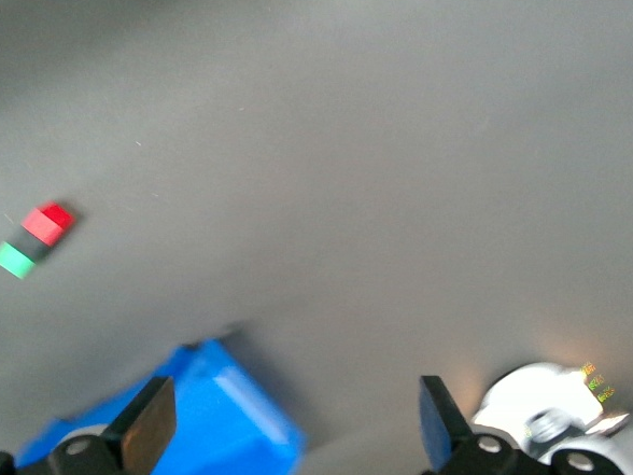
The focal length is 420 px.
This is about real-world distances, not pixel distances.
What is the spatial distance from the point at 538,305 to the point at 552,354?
11.3cm

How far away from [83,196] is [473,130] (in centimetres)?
53.4

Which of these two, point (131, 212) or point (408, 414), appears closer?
point (131, 212)

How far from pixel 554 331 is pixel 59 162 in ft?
2.616

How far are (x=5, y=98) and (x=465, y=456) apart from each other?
0.627m

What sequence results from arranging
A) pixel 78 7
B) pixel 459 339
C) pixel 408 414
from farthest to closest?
pixel 408 414, pixel 459 339, pixel 78 7

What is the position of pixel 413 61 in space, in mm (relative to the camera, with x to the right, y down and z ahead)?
(121, -219, 521)

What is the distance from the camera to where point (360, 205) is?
0.591 metres

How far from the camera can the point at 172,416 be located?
0.491ft

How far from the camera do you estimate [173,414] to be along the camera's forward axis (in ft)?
0.486

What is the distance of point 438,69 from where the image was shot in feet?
1.727

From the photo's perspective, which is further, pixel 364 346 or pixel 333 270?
pixel 364 346

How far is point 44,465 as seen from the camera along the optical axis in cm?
10.3

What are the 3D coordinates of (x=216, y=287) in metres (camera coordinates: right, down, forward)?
(-0.150, 0.075, 0.627)

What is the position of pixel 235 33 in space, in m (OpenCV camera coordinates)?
(-0.097, -0.242, 0.497)

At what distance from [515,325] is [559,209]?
20.5 centimetres

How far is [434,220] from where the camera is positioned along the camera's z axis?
0.607 m

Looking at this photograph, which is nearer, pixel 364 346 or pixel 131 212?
pixel 131 212

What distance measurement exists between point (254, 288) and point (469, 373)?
0.406 meters

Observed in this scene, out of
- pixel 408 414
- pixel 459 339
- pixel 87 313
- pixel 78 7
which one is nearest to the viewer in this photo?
pixel 78 7

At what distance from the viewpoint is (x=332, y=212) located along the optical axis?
59.2cm

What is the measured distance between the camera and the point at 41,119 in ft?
1.710

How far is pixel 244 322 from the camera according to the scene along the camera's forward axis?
0.654 m
